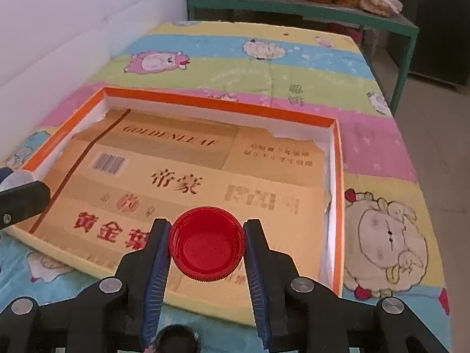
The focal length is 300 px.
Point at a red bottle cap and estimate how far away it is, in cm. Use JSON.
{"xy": [207, 244], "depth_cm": 11.4}
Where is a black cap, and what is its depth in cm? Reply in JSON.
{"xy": [178, 344], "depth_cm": 16.6}
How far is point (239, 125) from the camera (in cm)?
35.7
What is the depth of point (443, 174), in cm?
99.4
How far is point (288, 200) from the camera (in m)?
0.263
